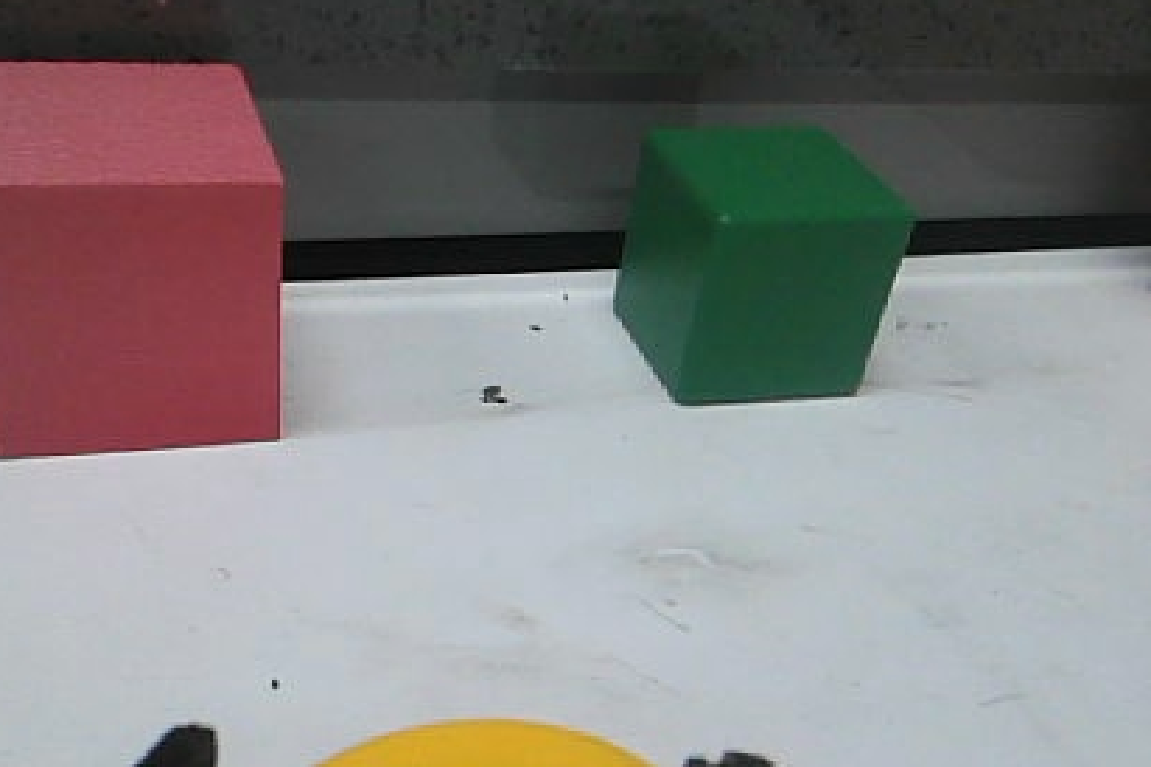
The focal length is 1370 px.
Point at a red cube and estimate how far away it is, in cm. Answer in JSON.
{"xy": [116, 186], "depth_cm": 25.1}
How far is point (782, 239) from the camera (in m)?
0.305
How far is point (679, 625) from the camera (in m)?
0.263
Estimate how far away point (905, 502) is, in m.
0.306
